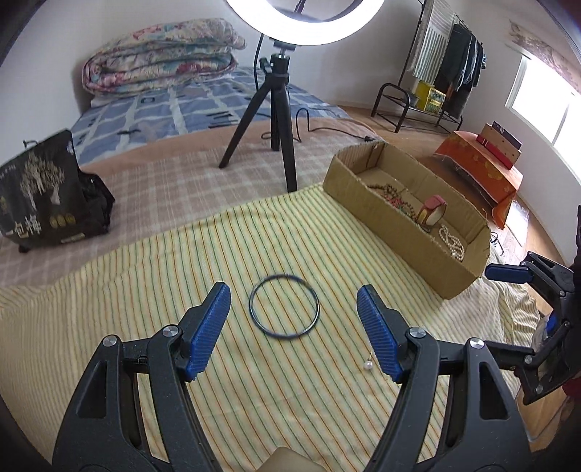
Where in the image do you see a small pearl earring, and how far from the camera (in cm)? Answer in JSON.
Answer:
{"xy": [368, 366], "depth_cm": 17.6}

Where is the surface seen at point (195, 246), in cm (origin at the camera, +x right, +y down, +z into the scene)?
(-10.9, 2.0, 23.7)

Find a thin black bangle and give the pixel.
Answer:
(284,334)

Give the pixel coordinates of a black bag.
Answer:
(44, 196)

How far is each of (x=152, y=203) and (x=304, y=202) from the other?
0.219m

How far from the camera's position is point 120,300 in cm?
17.3

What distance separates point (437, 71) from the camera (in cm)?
137.9

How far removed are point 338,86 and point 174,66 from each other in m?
1.458

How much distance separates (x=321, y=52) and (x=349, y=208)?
5.575 feet

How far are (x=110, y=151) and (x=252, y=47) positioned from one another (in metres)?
1.315

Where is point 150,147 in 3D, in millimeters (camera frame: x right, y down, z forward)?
(-281, -163, 361)

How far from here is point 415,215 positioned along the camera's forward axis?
33.7 cm

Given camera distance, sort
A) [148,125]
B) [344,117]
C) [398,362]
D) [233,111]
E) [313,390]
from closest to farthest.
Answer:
[398,362] → [313,390] → [148,125] → [233,111] → [344,117]

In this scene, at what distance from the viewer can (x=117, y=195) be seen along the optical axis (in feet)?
0.880

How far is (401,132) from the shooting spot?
1.665 meters

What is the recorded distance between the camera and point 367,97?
185.7 cm

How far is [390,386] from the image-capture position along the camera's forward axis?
165mm

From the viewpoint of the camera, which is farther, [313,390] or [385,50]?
[385,50]

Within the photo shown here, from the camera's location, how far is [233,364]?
0.541ft

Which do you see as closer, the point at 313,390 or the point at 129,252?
the point at 313,390

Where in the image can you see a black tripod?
(276, 120)
